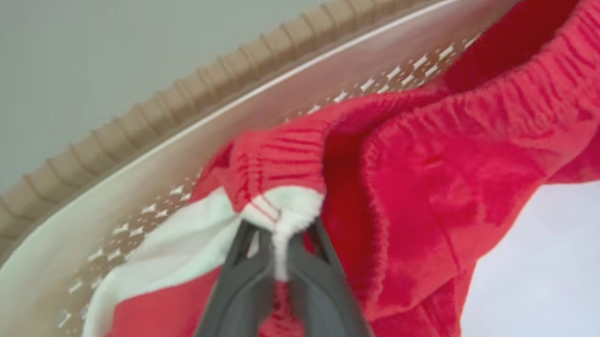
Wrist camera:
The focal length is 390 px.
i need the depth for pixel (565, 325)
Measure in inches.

7.7

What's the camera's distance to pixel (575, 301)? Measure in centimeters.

19.8

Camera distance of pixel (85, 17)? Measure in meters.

0.259

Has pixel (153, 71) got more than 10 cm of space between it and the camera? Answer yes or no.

yes

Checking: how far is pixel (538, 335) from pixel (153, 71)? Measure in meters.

0.274

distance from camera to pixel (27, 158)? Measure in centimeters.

24.1

